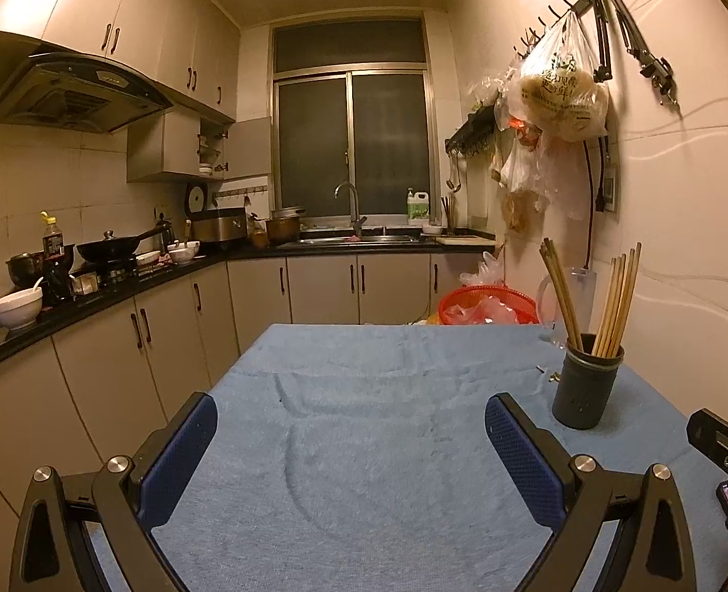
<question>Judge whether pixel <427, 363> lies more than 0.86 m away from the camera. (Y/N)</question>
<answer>N</answer>
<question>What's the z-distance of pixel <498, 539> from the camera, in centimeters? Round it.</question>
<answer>18</answer>
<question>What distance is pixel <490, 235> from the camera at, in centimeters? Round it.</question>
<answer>154</answer>
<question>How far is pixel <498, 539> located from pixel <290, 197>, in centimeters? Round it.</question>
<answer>223</answer>
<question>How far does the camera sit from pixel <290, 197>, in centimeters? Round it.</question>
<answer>213</answer>
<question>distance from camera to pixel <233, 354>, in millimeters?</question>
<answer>1691</answer>
